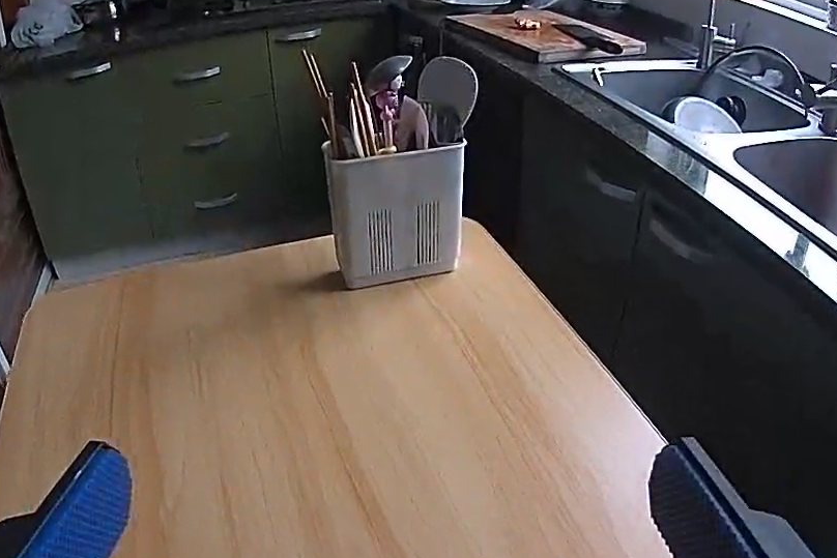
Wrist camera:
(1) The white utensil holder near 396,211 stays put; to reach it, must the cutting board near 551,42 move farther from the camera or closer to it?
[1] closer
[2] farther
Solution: [1]
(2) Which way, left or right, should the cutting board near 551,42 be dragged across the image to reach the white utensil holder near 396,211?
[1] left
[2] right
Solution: [1]
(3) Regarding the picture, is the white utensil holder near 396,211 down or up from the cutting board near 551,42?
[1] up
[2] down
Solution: [2]
